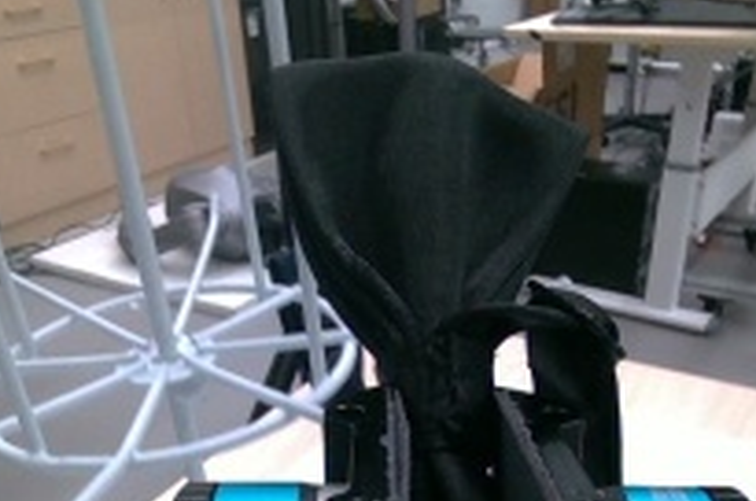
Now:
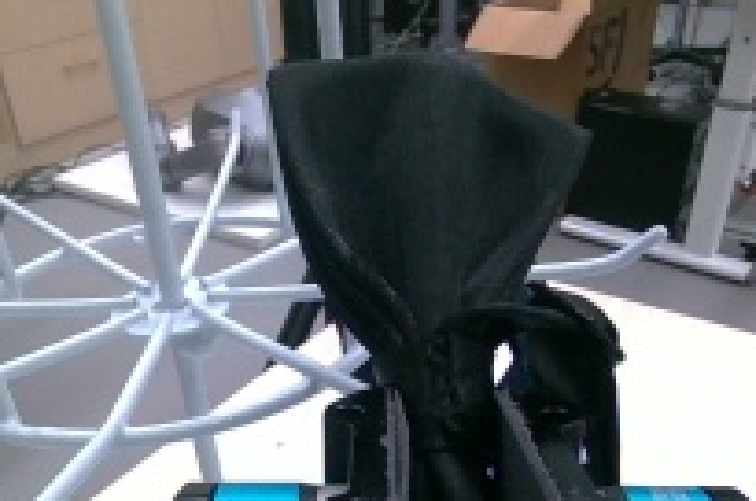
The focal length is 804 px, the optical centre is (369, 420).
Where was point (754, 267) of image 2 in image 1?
[712, 318]
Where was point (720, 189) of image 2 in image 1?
[676, 246]
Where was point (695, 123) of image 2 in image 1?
[647, 185]
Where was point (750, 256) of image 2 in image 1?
[708, 307]
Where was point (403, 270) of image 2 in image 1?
moved
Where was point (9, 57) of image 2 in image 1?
out of view
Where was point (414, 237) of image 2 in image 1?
moved
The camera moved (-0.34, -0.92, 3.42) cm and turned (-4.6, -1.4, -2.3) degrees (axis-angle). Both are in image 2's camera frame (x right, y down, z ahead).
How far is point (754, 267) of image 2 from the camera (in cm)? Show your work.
In image 1: (712, 318)
Lens distortion: small
Without the rotation = (712, 318) rotated by (4.6, 1.4, 2.3) degrees = (745, 265)
Parallax in x = 745 − 754 = -9 px, too small to triangulate
Depth by eye ≈ 193.9 cm
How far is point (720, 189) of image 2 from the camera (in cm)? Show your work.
In image 1: (676, 246)
Lens distortion: small
Without the rotation = (676, 246) rotated by (4.6, 1.4, 2.3) degrees = (714, 188)
Parallax in x = 714 − 720 = -6 px, too small to triangulate
Depth by eye ≈ 186.5 cm
